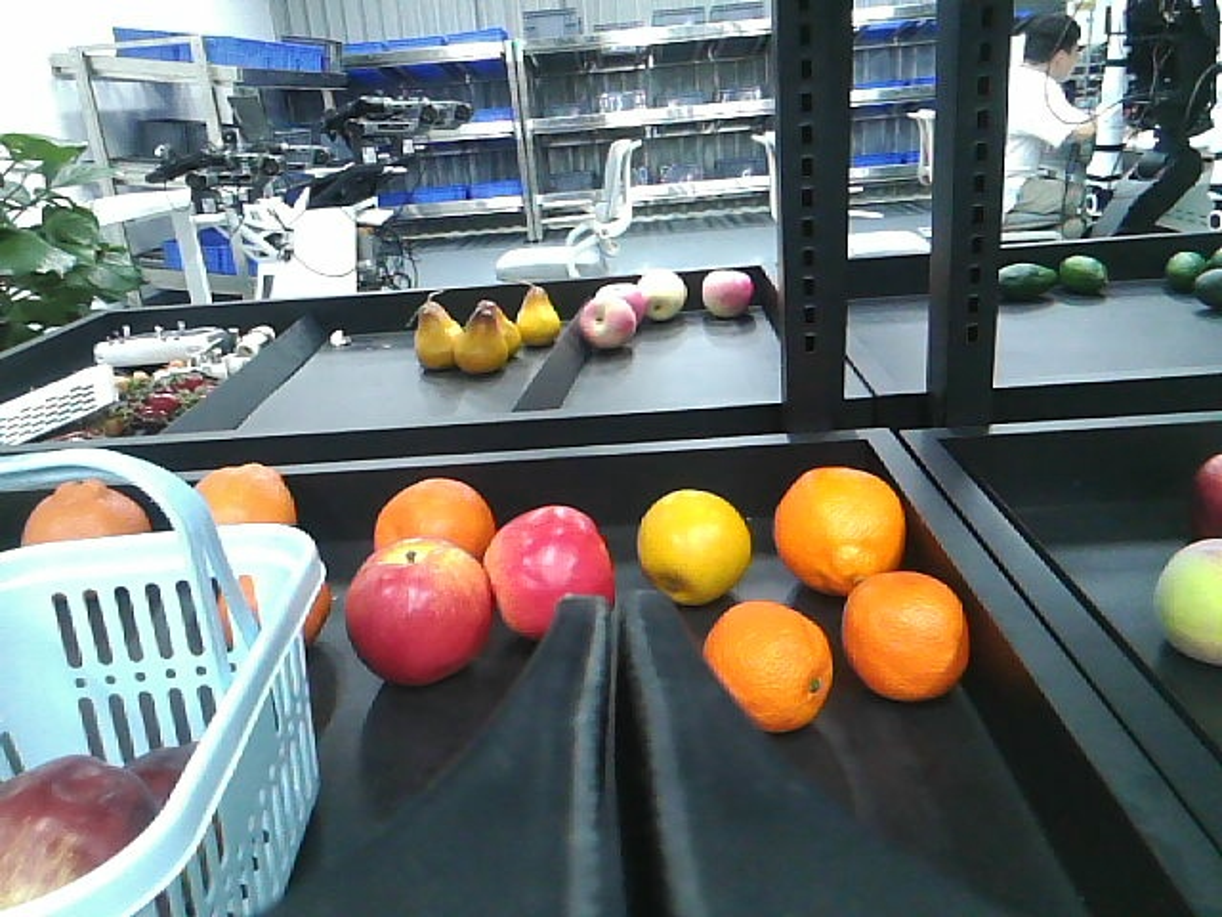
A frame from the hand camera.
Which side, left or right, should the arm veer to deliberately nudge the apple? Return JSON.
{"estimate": "left"}
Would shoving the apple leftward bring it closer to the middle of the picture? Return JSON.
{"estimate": "no"}
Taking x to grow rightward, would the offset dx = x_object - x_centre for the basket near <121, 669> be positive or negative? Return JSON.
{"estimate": "negative"}
